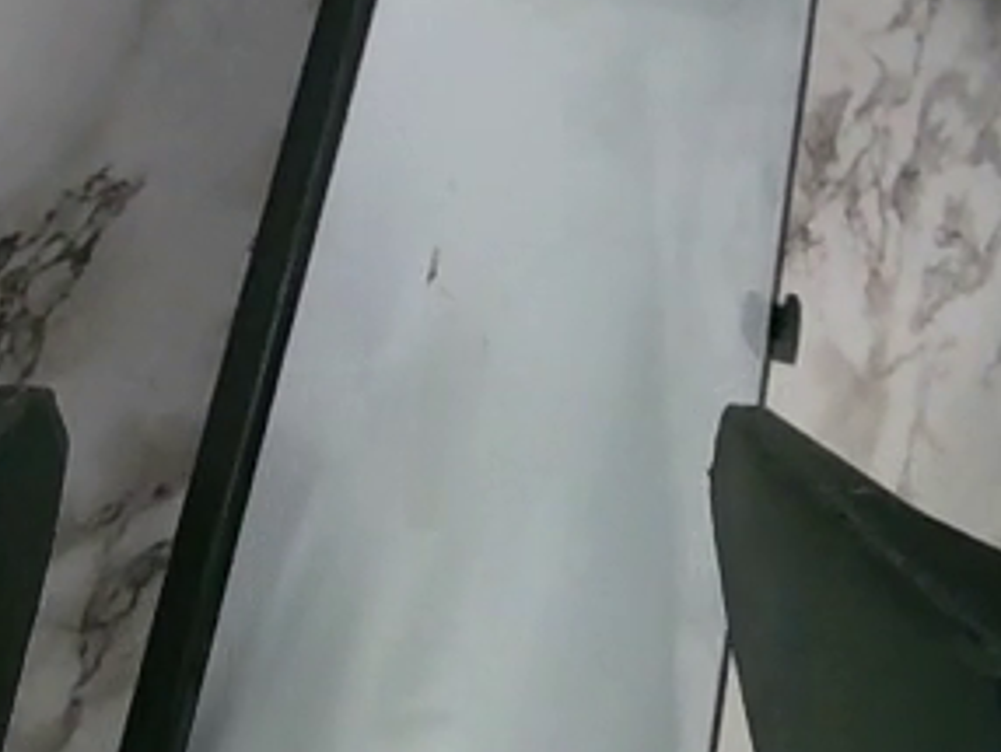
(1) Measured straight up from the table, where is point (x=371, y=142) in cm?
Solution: Point (x=371, y=142) is 16.9 cm above the table.
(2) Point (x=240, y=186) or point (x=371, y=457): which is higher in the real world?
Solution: The one that's higher is point (x=371, y=457).
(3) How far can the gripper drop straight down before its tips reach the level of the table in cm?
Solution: The tool tip's height over the table is 18.8 cm.
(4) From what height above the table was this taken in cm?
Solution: The camera is 31.0 cm above the table.
